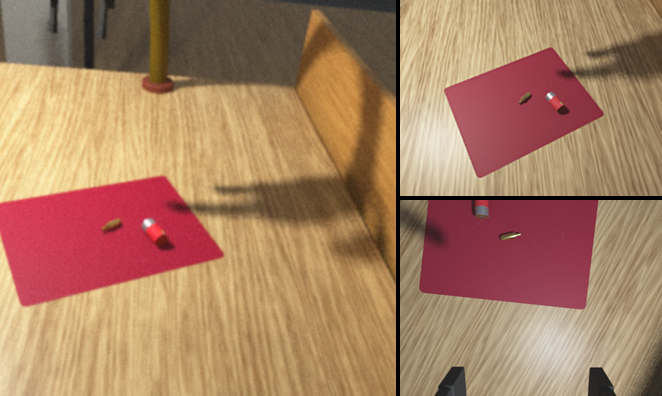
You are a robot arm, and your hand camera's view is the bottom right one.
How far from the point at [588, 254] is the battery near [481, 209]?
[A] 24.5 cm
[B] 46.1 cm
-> A
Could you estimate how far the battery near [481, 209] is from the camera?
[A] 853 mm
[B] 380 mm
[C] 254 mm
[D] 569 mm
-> B
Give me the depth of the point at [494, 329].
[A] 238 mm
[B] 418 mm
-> B
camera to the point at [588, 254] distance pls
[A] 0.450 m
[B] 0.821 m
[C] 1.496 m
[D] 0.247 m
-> A
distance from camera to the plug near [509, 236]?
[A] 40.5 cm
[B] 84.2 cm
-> A
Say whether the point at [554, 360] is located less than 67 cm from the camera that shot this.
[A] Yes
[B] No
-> A
